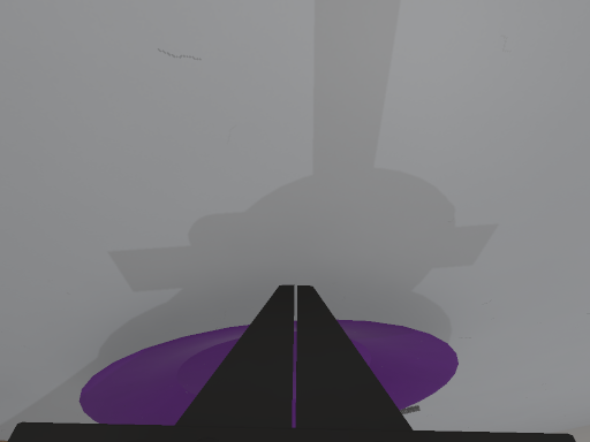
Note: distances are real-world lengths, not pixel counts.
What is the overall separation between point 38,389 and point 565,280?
10.89 inches

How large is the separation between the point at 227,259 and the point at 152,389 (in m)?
0.11

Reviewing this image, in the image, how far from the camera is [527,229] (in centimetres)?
13.0

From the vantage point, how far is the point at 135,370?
15.4 centimetres

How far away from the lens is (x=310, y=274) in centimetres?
13.7

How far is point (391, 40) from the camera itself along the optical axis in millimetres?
74

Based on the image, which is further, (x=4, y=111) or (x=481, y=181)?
(x=481, y=181)

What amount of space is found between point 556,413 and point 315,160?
50.7 cm

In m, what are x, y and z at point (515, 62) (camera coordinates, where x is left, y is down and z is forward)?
(-0.050, -0.036, 0.080)

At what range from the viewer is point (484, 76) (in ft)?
0.27

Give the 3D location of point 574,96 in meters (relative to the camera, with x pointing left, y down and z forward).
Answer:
(-0.070, -0.031, 0.089)

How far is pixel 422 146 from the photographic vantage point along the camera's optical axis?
96 millimetres

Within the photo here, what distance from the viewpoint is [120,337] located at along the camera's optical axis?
16.0cm

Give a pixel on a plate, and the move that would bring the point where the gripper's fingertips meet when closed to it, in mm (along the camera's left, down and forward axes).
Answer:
(180,378), offset (63, 63, 73)

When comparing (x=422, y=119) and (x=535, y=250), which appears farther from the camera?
(x=535, y=250)

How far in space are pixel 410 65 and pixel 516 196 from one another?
0.07 metres

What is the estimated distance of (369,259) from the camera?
13.4 centimetres

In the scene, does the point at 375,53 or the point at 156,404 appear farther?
the point at 156,404
